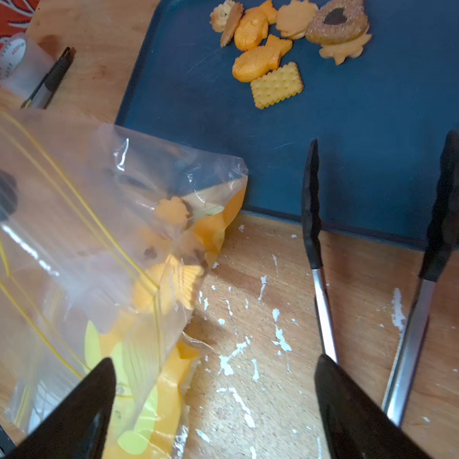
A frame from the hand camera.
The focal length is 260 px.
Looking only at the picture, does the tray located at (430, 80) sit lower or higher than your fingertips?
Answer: higher
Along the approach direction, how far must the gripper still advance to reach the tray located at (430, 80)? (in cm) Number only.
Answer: 18.3
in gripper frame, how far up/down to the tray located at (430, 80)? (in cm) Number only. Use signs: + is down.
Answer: -9.2
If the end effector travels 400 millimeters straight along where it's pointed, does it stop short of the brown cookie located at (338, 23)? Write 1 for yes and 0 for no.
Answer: 0
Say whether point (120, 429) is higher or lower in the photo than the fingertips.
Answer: lower
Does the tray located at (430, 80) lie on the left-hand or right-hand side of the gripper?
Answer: right
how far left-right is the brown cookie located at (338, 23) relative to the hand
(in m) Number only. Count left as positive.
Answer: -0.107
